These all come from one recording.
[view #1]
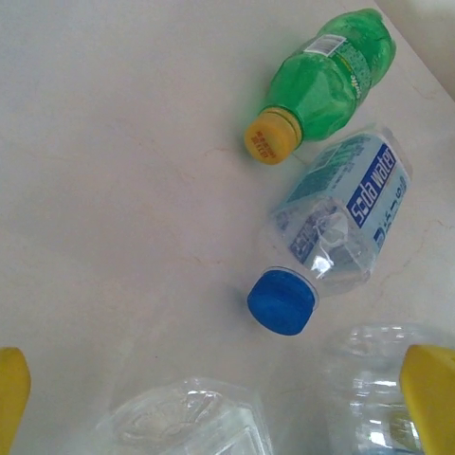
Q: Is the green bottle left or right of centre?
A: right
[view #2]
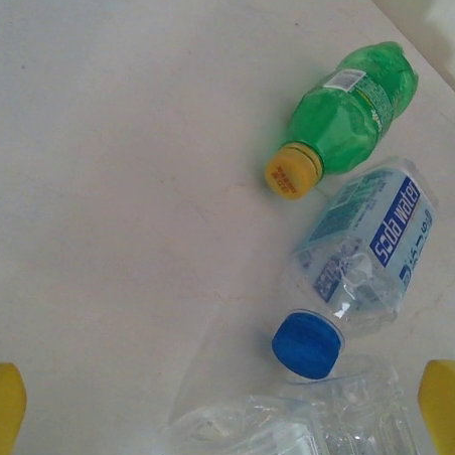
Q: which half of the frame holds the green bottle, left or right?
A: right
